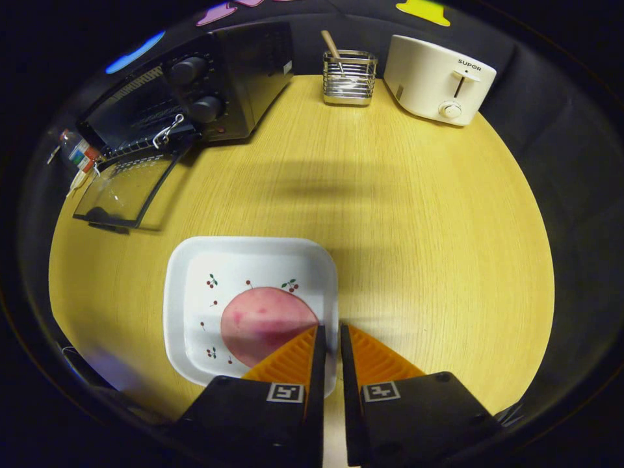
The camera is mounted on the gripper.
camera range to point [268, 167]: 235 millimetres.
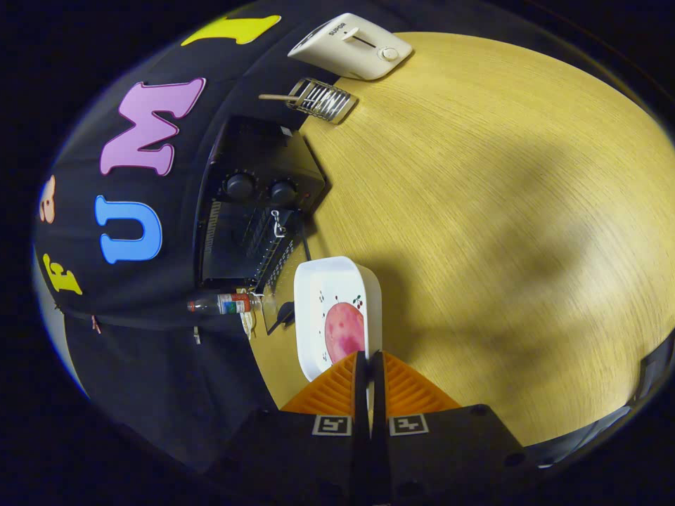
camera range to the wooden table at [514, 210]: 141 millimetres.
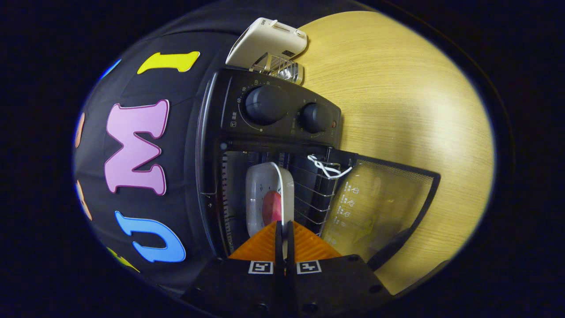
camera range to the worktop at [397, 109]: 144 millimetres.
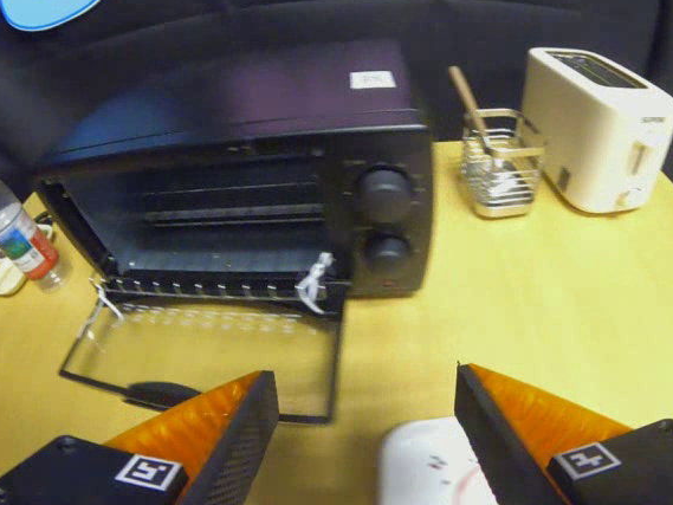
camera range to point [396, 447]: 254 millimetres.
